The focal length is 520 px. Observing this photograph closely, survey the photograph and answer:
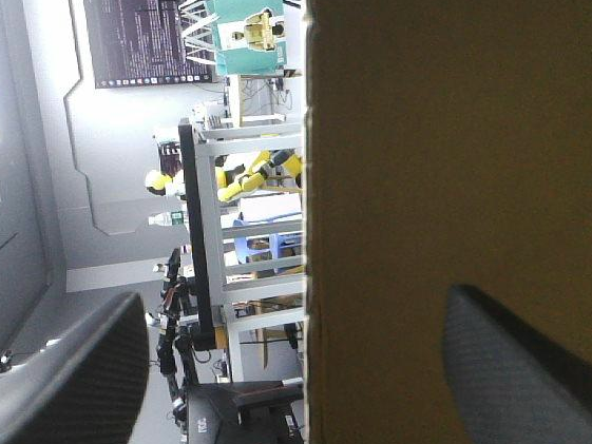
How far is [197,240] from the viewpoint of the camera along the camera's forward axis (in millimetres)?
1875

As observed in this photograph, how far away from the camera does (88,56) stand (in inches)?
185.67

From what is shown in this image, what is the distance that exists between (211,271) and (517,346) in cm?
191.6

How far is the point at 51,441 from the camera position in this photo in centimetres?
7.8

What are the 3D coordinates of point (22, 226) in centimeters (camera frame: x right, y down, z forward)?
(-244.6, 3.4, 470.3)

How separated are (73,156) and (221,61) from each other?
8.321 ft

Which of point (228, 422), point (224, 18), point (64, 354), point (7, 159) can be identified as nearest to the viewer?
point (64, 354)

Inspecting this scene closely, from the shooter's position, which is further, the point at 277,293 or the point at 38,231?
the point at 38,231

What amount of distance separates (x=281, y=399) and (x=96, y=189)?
12.685 feet

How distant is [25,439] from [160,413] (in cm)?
423.0

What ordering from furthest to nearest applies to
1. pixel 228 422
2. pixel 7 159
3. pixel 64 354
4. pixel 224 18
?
pixel 7 159, pixel 224 18, pixel 228 422, pixel 64 354

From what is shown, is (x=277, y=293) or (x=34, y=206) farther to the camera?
(x=34, y=206)

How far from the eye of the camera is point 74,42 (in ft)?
15.25

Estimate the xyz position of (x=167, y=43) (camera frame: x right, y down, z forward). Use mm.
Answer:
(-1214, -1685, 4834)

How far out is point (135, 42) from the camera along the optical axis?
4773 millimetres

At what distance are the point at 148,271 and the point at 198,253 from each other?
3693 millimetres

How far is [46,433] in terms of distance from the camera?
3.00 inches

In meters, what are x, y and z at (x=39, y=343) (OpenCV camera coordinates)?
(-2.208, 1.041, 4.596)

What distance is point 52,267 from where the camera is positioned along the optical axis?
516.0cm

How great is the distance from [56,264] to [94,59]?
2.02 m

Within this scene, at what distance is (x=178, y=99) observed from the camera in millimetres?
4996

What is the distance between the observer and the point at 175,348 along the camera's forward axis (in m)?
2.02

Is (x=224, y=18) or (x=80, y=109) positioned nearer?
(x=224, y=18)
